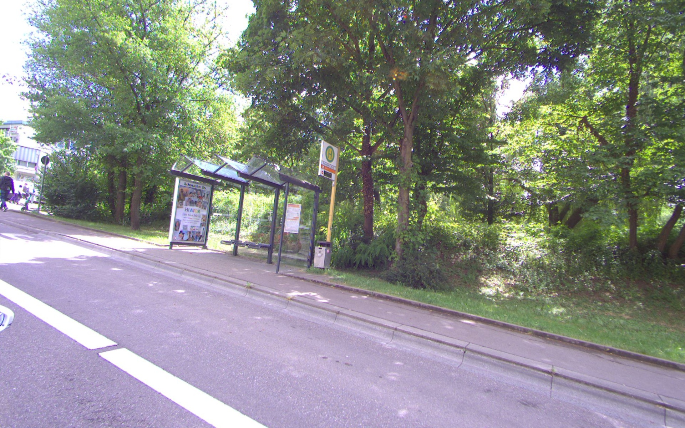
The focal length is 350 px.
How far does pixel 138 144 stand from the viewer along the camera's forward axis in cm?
1323

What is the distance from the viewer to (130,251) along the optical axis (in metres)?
9.13

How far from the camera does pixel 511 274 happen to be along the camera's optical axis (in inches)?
443

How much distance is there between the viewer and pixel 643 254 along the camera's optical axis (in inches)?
433

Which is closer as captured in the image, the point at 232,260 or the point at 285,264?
the point at 232,260

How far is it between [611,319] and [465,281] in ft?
12.3

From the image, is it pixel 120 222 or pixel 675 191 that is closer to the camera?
pixel 675 191

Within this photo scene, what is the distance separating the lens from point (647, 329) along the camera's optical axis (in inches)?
279

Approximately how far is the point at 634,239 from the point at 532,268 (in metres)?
3.19

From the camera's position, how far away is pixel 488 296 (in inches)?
387

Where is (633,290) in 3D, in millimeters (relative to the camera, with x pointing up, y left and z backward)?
(-1756, -7920, -9634)

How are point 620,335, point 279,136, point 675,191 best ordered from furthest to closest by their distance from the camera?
point 279,136
point 675,191
point 620,335

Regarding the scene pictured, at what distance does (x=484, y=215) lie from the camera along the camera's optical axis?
796 inches

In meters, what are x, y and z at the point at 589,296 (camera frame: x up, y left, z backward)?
(-1.91, -6.70, -9.61)

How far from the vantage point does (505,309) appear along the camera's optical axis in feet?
25.6

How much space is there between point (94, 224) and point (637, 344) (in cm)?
1964

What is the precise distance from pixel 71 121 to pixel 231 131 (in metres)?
9.86

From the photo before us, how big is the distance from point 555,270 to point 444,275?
3.43 meters

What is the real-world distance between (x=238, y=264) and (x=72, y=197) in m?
14.0

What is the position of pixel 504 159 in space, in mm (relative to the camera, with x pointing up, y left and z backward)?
(2044, -5318, -11650)

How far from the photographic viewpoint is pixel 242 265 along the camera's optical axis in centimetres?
968

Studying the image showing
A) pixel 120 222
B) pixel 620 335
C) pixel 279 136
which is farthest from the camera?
pixel 120 222

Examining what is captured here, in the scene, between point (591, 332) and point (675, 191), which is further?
point (675, 191)
